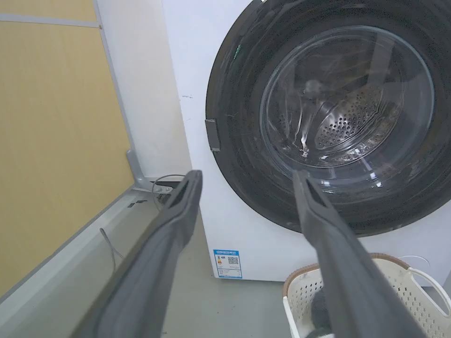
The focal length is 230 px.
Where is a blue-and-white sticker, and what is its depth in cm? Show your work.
Location: (226, 256)
Edges: (216, 265), (240, 262)
Size in the image = √((240 - 216)² + (265 - 262)²) = 24 px
Physical size ≈ 6.7 cm
Depth = focal length · physical size / size in the image = 230 · 6.7 / 24 = 64.2 cm
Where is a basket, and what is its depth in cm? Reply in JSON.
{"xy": [440, 324], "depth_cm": 40.9}
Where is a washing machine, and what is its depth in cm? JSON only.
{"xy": [357, 90], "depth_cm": 43.3}
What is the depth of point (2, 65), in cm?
58.0
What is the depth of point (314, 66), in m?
0.41
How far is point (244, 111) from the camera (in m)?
0.42
